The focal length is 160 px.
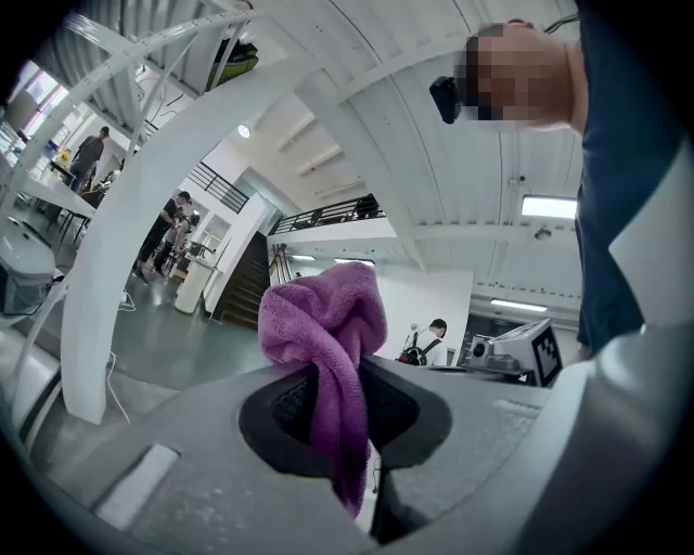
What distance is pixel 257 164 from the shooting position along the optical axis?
5.419 metres

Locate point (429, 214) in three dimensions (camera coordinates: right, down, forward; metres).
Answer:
(1.235, -0.888, 2.112)

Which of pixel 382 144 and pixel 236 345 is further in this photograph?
pixel 236 345

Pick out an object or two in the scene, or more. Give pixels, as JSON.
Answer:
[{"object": "purple cloth", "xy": [325, 325]}]

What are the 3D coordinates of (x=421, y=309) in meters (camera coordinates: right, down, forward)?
(1.556, 0.681, 3.078)

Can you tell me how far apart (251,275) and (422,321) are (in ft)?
13.409

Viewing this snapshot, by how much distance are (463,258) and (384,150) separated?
7.780ft

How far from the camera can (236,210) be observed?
5.523 meters

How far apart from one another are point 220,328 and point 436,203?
3.519 metres

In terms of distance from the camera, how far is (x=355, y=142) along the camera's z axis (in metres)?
1.366

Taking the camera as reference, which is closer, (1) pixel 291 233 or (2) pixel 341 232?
(2) pixel 341 232

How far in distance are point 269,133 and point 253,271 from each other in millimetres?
5625

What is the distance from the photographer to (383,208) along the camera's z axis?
2081 mm

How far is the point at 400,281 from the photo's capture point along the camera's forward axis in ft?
11.815

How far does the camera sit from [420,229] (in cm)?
239.0

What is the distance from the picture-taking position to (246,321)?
9.114ft

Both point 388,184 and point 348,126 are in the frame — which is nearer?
point 348,126

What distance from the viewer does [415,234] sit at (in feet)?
7.953
